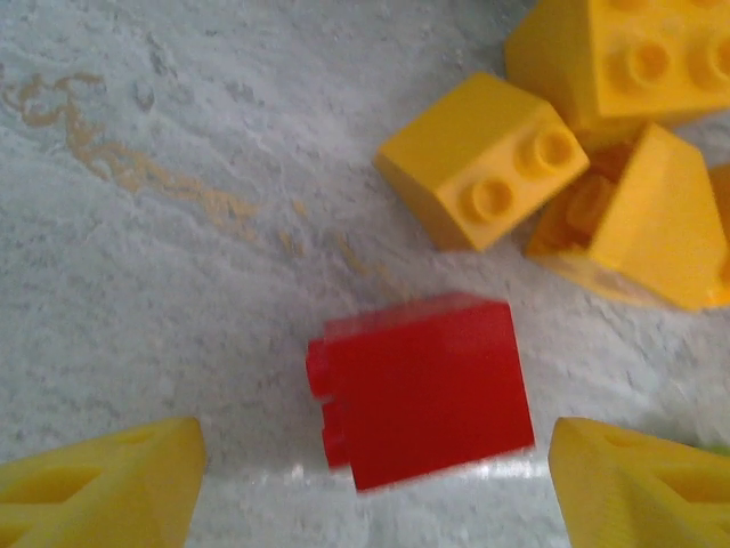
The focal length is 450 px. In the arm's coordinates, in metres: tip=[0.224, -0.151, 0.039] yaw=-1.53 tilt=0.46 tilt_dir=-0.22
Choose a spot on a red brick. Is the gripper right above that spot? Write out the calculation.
Red brick: pixel (422, 389)
Spot straight below the gripper: (376, 443)
Error right in the picture ≈ 0.008 m
Error up in the picture ≈ 0.012 m
Picture right, in the arm's axes = (cos(yaw), sin(yaw)) = (cos(-1.53), sin(-1.53)) = (0.041, -0.999)
Picture up, in the arm's axes = (-sin(yaw), cos(yaw)) = (0.999, 0.041)
Move = error right · picture right + error up · picture up = 0.008 · (0.041, -0.999) + 0.012 · (0.999, 0.041) = (0.012, -0.008) m
Goal = tip + move = (0.224, -0.151) + (0.012, -0.008) = (0.236, -0.159) m
Distance to move = √(0.012² + (-0.008)²) = 0.014 m
Lined up (within 0.02 m)? 0.014 < 0.02, so yes
